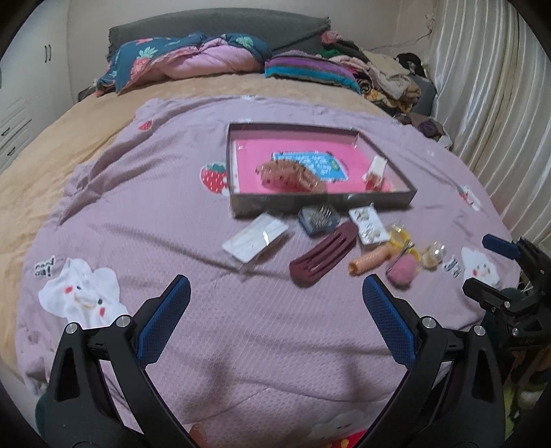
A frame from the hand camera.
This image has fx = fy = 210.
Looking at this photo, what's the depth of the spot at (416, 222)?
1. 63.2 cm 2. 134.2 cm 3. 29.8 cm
3.
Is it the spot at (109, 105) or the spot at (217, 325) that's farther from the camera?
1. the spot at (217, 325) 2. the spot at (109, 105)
2.
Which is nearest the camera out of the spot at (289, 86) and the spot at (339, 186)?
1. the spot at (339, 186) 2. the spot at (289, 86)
1.
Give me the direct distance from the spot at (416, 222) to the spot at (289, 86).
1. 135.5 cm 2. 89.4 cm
2.
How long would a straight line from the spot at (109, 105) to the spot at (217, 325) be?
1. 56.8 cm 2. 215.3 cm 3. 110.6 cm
3.
